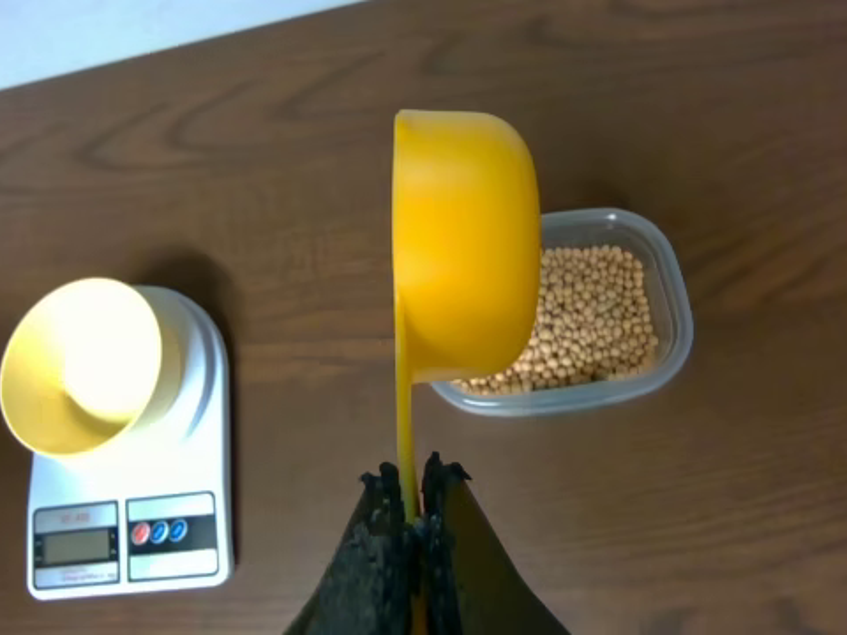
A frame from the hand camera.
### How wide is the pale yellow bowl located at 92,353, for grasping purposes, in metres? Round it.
0.12

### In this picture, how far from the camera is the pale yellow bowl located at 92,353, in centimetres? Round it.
42

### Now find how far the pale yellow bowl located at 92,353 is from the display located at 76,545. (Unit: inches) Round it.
5

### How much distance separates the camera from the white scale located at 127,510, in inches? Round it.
16

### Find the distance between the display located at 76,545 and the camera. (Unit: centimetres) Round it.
40

